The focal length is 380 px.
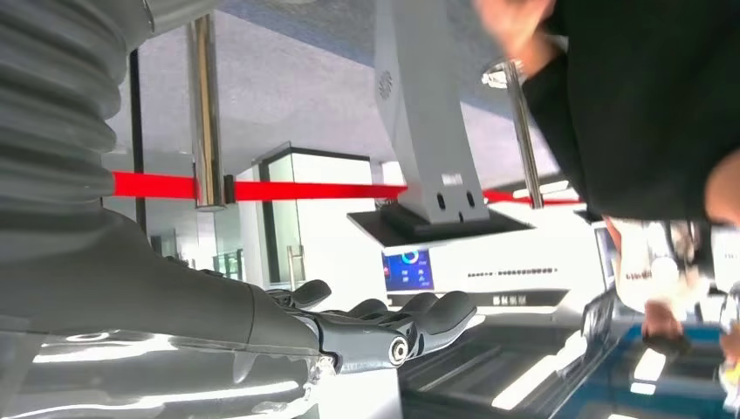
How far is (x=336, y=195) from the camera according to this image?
3.437ft

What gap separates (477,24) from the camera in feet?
6.197
